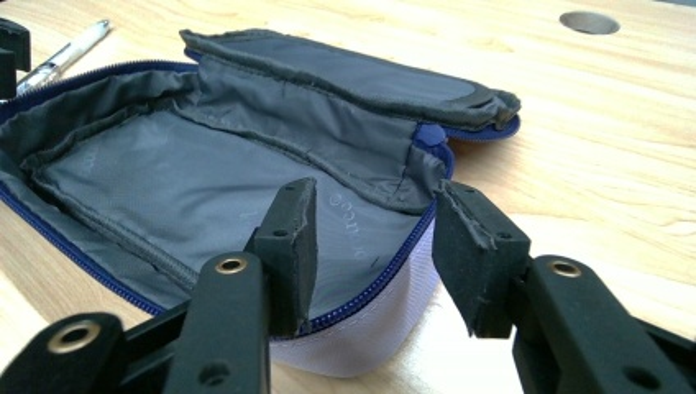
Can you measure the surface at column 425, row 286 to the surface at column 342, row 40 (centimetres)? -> 25.4 cm
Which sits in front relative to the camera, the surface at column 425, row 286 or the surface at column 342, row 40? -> The surface at column 425, row 286
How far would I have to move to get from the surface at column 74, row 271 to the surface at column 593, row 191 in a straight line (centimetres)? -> 26.2 cm
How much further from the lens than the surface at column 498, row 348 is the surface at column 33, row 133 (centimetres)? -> 4.4 cm
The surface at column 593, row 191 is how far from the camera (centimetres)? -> 19.1 cm
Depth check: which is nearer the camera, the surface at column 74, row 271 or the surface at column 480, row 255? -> The surface at column 480, row 255
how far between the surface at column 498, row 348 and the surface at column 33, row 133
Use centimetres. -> 24.2 cm
